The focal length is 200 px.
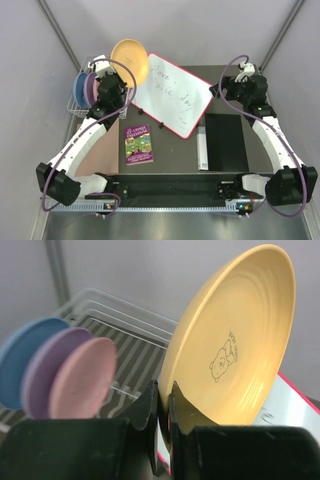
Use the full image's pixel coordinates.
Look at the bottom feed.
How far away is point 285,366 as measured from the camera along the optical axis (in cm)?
58.1

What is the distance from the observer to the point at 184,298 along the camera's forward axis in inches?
19.99

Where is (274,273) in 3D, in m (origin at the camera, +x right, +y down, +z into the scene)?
(0.094, -0.073, 0.163)

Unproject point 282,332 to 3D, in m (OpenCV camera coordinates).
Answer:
(0.133, -0.031, 0.215)

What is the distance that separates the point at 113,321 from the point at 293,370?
0.576 metres

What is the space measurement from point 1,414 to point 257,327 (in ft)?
1.691

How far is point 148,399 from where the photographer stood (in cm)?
10.4

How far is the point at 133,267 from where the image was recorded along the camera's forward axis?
0.484 m

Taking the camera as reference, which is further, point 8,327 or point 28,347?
point 8,327

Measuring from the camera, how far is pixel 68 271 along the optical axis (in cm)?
54.6

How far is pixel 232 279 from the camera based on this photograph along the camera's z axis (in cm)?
14.7

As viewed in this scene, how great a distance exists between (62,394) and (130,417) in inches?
11.11

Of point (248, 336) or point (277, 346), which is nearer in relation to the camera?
point (248, 336)

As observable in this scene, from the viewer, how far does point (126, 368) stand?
54.5 cm

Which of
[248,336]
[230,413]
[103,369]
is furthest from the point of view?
[103,369]

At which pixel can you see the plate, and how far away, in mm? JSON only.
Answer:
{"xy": [237, 335], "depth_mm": 188}

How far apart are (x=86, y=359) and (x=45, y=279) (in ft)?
1.018

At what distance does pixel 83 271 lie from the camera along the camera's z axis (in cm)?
53.0
